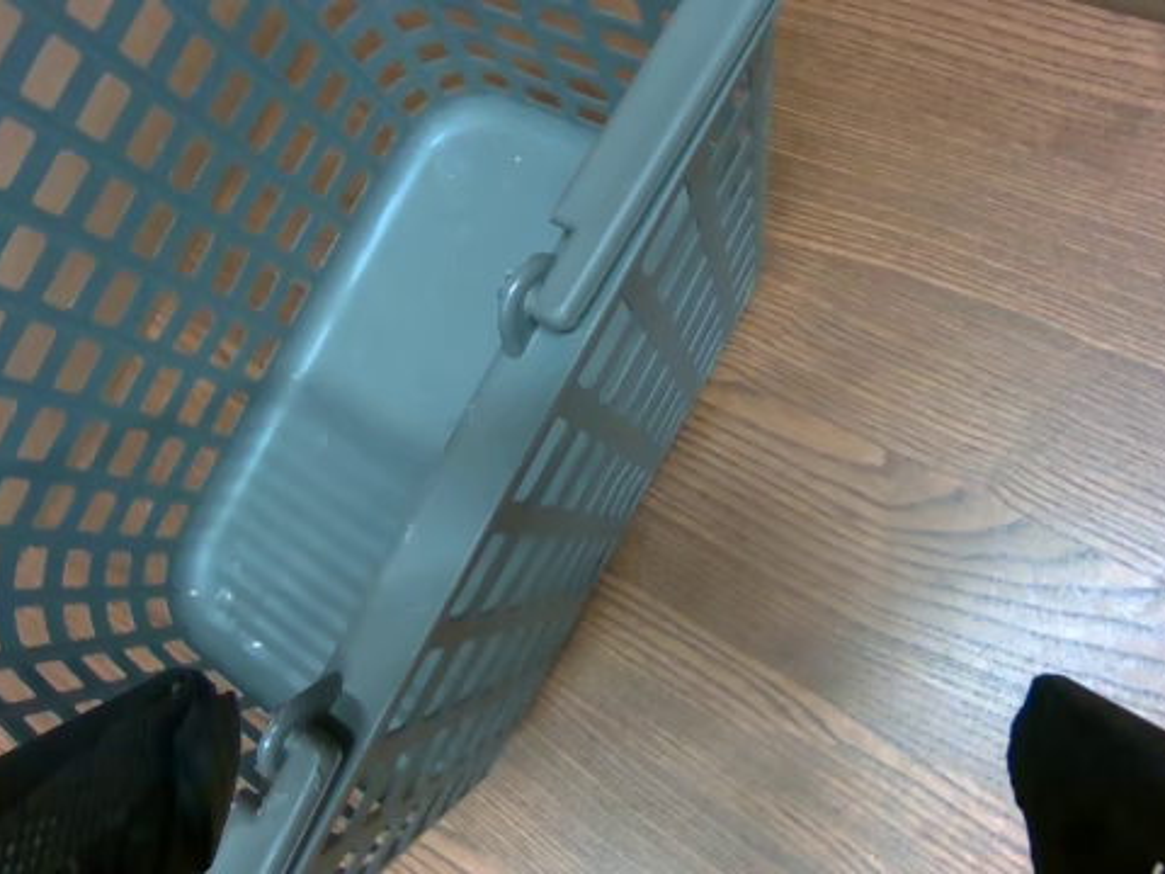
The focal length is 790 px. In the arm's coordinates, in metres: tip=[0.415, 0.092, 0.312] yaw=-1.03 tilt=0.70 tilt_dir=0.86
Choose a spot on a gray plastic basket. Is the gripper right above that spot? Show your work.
Gray plastic basket: at (290, 282)
Spot straight below the gripper: (763, 630)
Offset right in the picture ≈ -0.252 m
Offset up in the picture ≈ 0.188 m
Picture right, in the arm's axes = (cos(yaw), sin(yaw)) = (cos(-1.03), sin(-1.03)) = (0.515, -0.857)
Picture up, in the arm's axes = (-sin(yaw), cos(yaw)) = (0.857, 0.515)
Move = offset right × picture right + offset up × picture up = -0.252 × (0.515, -0.857) + 0.188 × (0.857, 0.515) = (0.031, 0.313) m
New position = tip + move = (0.415, 0.092) + (0.031, 0.313) = (0.446, 0.405) m
Distance to move = √(0.031² + 0.313²) = 0.315 m
Lined up (within 0.02 m)? 0.315 ≥ 0.02, so no
